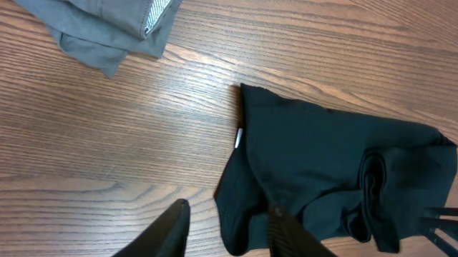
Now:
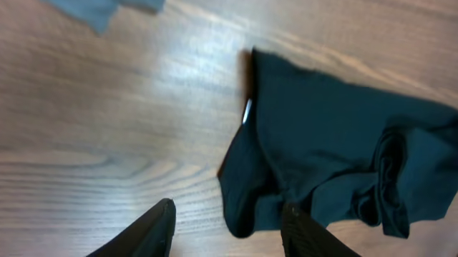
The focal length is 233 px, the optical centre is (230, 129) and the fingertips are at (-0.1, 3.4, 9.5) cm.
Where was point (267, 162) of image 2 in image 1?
[258, 183]
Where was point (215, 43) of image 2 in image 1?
[208, 81]
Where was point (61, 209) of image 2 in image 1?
[72, 231]
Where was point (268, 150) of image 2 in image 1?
[259, 173]
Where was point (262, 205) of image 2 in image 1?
[256, 224]
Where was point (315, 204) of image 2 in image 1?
[306, 221]
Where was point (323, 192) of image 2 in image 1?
[312, 210]
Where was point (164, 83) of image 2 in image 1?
[164, 116]
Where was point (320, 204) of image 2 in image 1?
[311, 221]
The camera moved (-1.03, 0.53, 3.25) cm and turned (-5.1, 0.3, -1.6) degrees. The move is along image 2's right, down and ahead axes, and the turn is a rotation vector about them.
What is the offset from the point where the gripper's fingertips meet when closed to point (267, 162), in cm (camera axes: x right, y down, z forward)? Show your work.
Match in image 1: (258, 183)
Lens distortion: small
Without the rotation = (258, 183) rotated by (5.1, -0.3, 1.6) degrees = (255, 162)
Parallax in x = 255 − 267 = -12 px
Pixels from centre = 255 − 230 = 25 px
Depth = (focal length × move right − pixels from centre × move ahead) / parallax = (233 × (-1.03) − 25 × 3.25) / (-12) = (-239.99 − 81.25) / (-12) = -321.24 / (-12) = 26.8 cm
Right of the camera = (x − centre x) × depth / focal length = (267 − 230) × 26.8 / 233 = 4.3 cm
Down from the camera = (y − centre y) × depth / focal length = (162 − 129) × 26.8 / 233 = 3.8 cm
From the fingertips = (right, down, depth) − fingertips = (4.3, 3.8, 26.8) − (-0.1, 3.4, 9.5) = (4.4, 0.4, 17.3) cm
Would closing now pinch that exact spot? no
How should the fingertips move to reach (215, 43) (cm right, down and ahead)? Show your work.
Match in image 1: (208, 81)
Lens distortion: small
Without the rotation = (208, 81) rotated by (5.1, -0.3, 1.6) degrees = (208, 58)
Parallax in y = 58 − 43 = 15 px
Pixels from centre = 58 − 129 = -71 px
Depth = (focal length × move down − pixels from centre × move ahead) / parallax = (233 × 0.53 − (-71) × 3.25) / 15 = (123.49 − (-230.75)) / 15 = 354.24 / 15 = 23.6 cm
Right of the camera = (x − centre x) × depth / focal length = (215 − 230) × 23.6 / 233 = -1.5 cm
Down from the camera = (y − centre y) × depth / focal length = (43 − 129) × 23.6 / 233 = -8.7 cm
From the fingertips = (right, down, depth) − fingertips = (-1.5, -8.7, 23.6) − (-0.1, 3.4, 9.5) = (-1.4, -12.1, 14.1) cm
Would closing now pinch that exact spot? no
